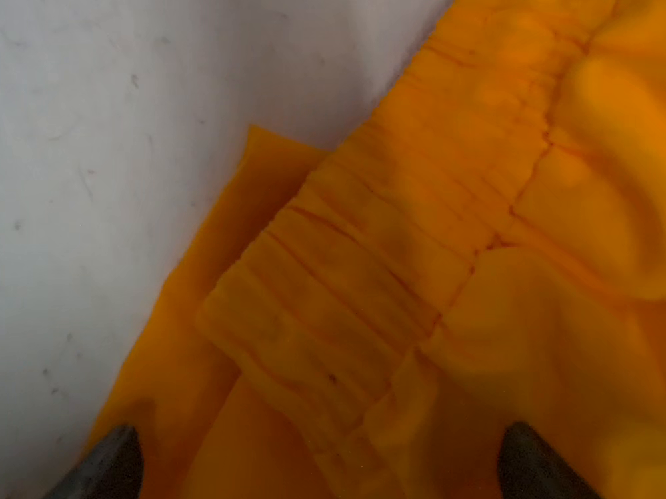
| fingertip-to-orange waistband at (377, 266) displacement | 1.3 centimeters right, 2.9 centimeters up, 1.9 centimeters forward |
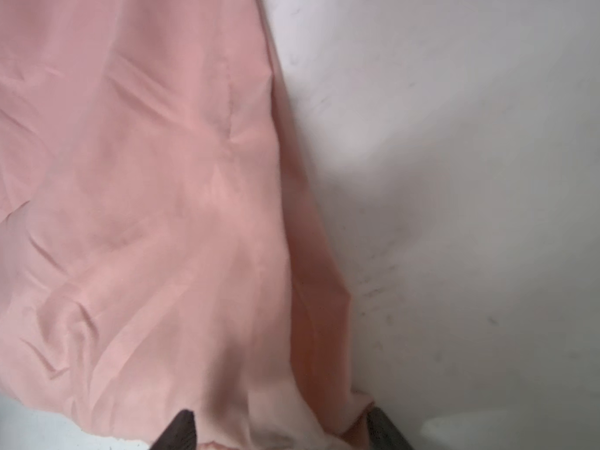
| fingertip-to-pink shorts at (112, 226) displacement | 6.9 centimeters left, 4.2 centimeters up, 5.5 centimeters forward |
